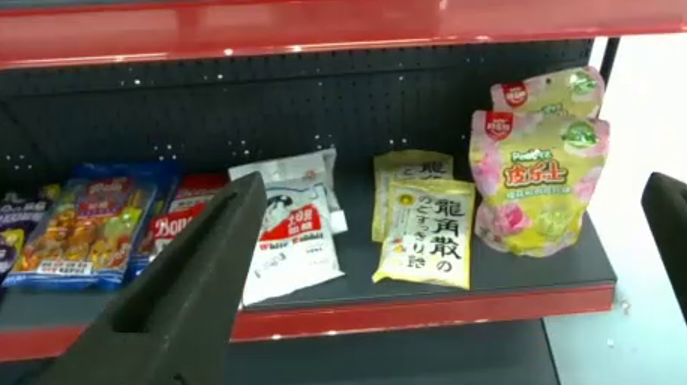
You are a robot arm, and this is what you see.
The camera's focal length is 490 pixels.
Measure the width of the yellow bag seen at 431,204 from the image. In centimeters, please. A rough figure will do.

12 centimetres

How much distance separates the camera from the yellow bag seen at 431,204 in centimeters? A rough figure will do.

74 centimetres

